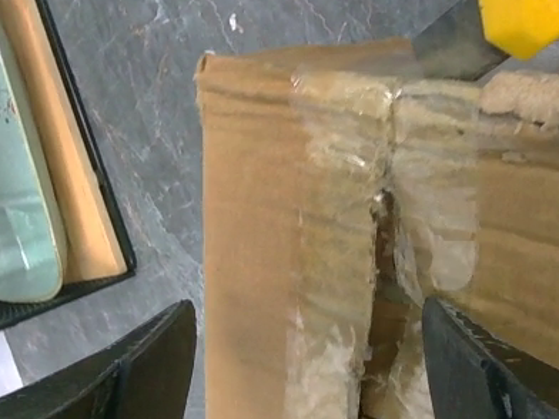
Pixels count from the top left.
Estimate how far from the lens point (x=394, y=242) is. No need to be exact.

approximately 5in

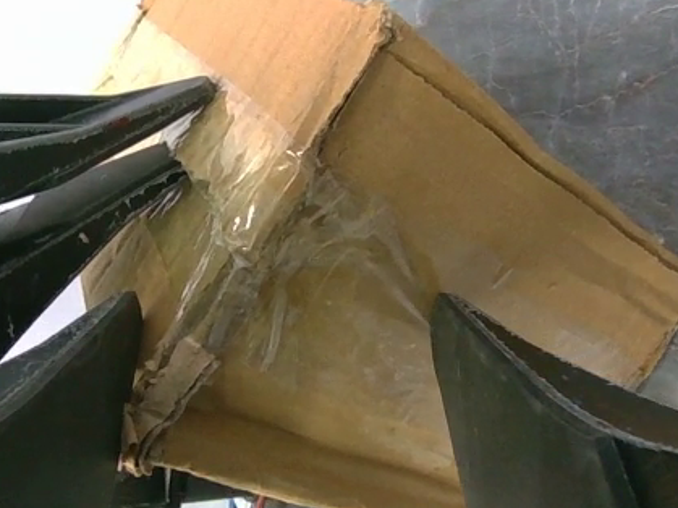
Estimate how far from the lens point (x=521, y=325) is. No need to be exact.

approximately 6in

